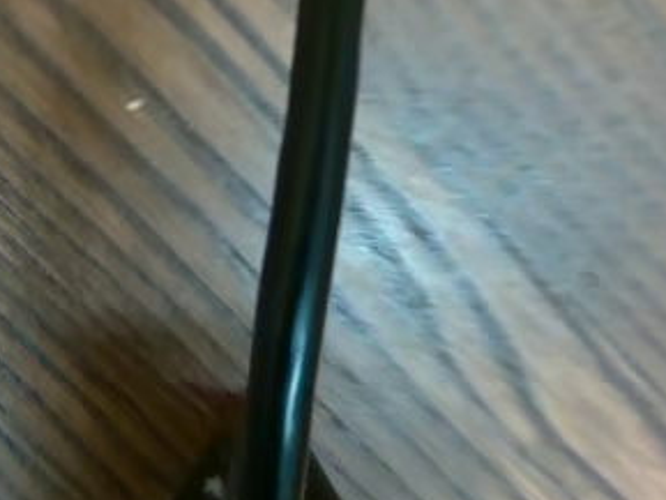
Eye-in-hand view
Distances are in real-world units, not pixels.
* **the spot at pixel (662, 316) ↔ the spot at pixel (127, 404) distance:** 3 inches
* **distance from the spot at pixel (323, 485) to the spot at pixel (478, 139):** 2 inches
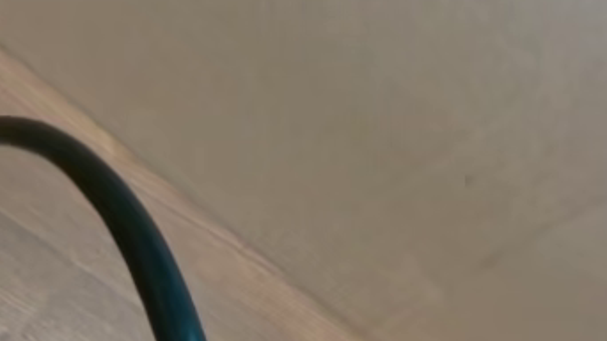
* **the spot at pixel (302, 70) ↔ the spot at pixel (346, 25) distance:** 2 inches
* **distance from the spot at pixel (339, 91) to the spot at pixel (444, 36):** 4 inches
